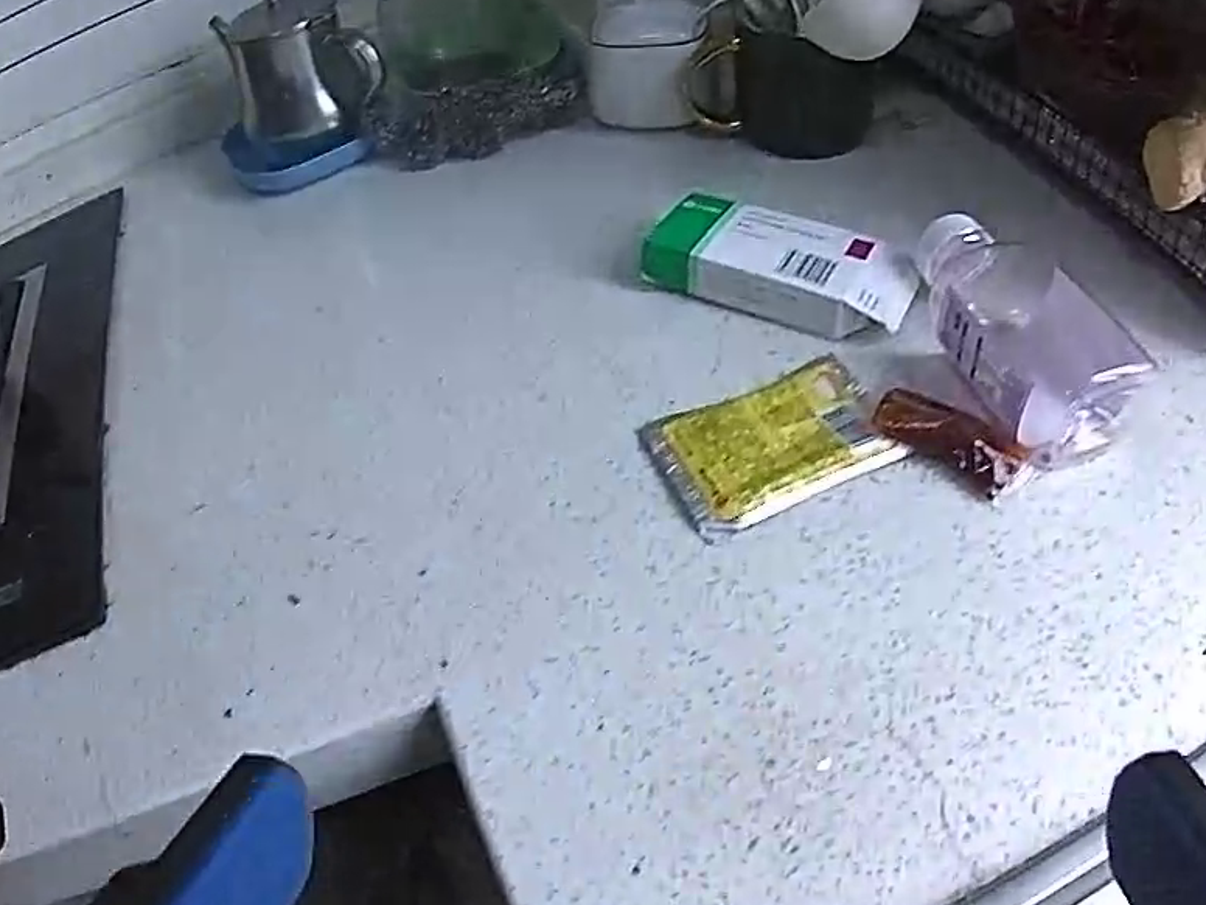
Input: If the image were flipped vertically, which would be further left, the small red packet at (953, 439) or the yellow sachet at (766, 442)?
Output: The yellow sachet.
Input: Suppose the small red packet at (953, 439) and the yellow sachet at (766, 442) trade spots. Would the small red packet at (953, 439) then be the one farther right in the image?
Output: No.
